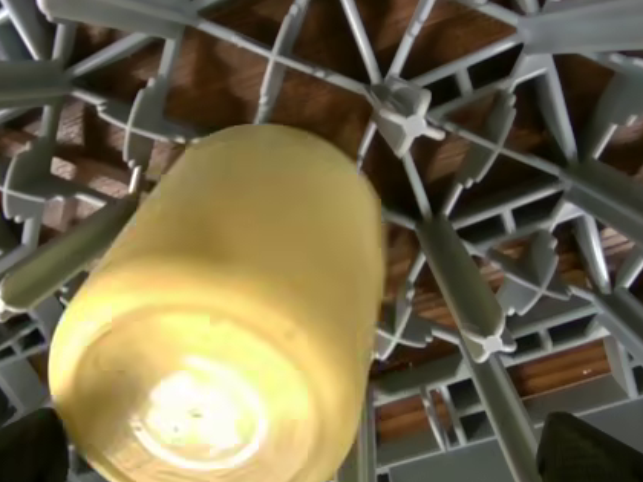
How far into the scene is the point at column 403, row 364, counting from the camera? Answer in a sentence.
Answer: Looking through the camera, the point at column 403, row 364 is about 219 mm away.
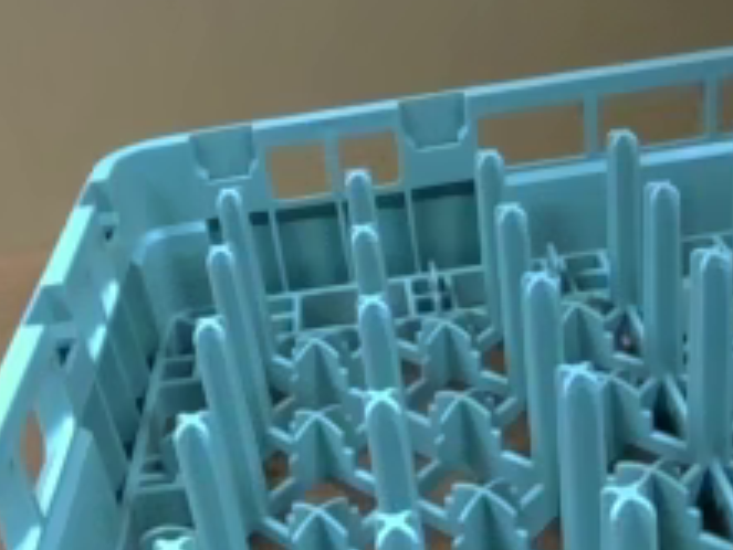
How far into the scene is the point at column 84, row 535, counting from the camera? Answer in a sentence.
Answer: Looking through the camera, the point at column 84, row 535 is about 339 mm away.
